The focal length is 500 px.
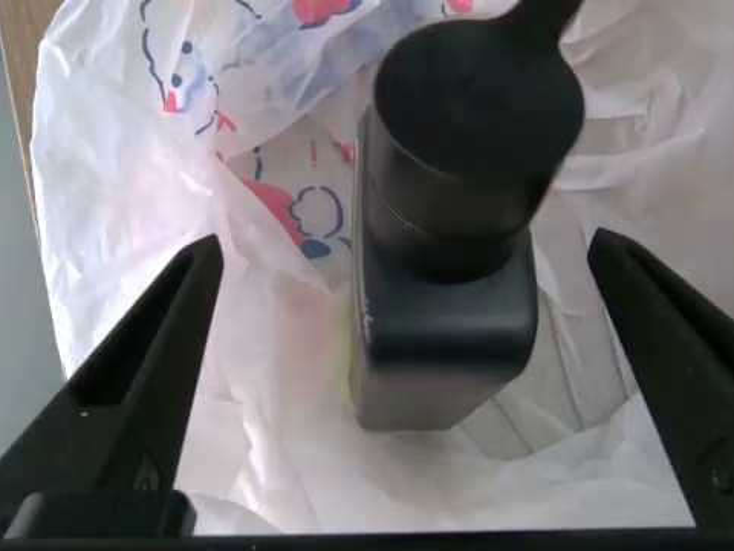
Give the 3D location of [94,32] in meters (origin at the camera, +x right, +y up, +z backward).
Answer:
(-0.084, 0.075, -0.153)

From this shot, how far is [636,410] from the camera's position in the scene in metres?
0.166

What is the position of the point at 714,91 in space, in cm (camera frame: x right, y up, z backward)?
(13.2, 7.0, -19.0)

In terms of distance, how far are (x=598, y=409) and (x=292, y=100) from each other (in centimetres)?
16.3

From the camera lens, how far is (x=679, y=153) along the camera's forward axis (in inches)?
7.68

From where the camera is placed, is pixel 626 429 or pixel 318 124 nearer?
pixel 626 429

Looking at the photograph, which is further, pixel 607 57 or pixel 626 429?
pixel 607 57

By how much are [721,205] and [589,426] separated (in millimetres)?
100

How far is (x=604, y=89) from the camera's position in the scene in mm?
206

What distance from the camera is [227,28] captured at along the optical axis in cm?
18.0

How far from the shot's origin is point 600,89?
0.680 ft

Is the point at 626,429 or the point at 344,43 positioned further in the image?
the point at 344,43

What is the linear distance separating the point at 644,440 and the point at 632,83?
0.138 meters

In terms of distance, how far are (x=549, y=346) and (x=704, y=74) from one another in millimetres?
120

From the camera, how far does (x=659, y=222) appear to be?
0.193 m

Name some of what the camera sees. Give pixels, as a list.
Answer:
- round black cap (450, 230)
- bag (182, 182)

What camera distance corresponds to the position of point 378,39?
0.204 m

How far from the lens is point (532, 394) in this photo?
0.562 ft
